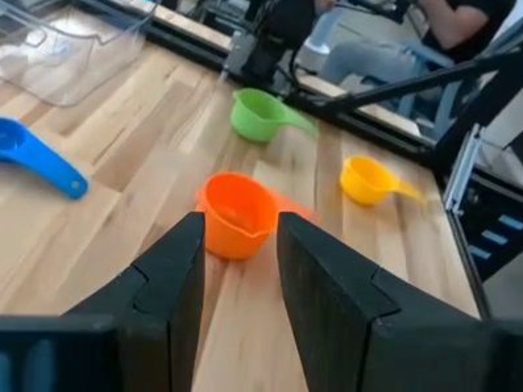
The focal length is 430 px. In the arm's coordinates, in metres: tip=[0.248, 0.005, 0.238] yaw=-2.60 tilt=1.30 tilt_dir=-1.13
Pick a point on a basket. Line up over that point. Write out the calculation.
Basket: at (83, 49)
Spot straight below the gripper: below the image
Error right in the image ≈ -0.112 m
Error up in the image ≈ 0.399 m
Image right, in the arm's axes = (cos(yaw), sin(yaw)) = (cos(-2.60), sin(-2.60)) = (-0.857, -0.516)
Image up, in the arm's axes = (-sin(yaw), cos(yaw)) = (0.516, -0.857)
Move = error right · image right + error up · image up = -0.112 · (-0.857, -0.516) + 0.399 · (0.516, -0.857) = (0.302, -0.284) m
New position = tip + move = (0.248, 0.005) + (0.302, -0.284) = (0.550, -0.279) m
Length of the move = √(0.302² + (-0.284)²) = 0.415 m
Lined up already (within 0.02 m)? 0.415 ≥ 0.02, so no
